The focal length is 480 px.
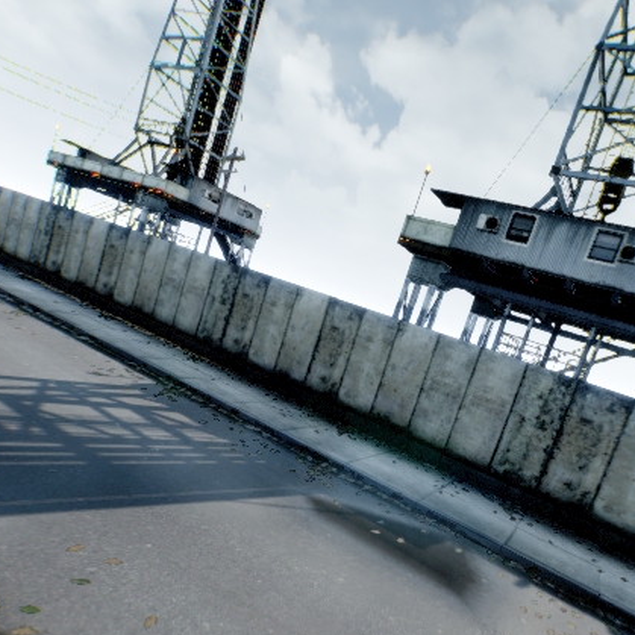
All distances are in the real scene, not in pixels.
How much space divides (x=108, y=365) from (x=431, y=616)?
1070 centimetres

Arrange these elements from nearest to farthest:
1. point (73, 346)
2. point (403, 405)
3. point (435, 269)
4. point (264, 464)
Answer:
point (264, 464), point (403, 405), point (73, 346), point (435, 269)

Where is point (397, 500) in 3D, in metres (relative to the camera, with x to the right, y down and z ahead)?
(1.70, 3.88, 9.67)

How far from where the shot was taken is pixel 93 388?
1137 cm

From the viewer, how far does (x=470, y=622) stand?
6058mm

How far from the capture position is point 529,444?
1113 cm

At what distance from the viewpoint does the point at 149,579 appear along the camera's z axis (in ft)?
17.6

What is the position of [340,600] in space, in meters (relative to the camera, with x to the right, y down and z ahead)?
(0.30, 3.65, 5.82)

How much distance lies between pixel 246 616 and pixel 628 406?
937 cm

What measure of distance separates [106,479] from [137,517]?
1113 millimetres

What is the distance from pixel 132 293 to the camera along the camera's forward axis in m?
19.8

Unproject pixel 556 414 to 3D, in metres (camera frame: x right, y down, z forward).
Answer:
(5.77, 2.35, 10.90)

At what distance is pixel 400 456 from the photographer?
1240cm

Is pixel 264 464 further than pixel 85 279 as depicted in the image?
No

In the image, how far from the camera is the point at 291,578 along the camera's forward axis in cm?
605

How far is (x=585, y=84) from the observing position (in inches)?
734

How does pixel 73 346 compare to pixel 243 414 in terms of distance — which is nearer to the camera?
pixel 243 414

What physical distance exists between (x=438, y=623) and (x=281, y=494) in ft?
11.7

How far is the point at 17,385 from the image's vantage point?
10229 mm

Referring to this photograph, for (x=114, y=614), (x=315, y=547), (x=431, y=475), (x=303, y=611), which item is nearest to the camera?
(x=114, y=614)

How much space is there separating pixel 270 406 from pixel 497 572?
755cm

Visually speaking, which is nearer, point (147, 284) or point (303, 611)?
point (303, 611)

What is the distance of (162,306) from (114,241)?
157 inches
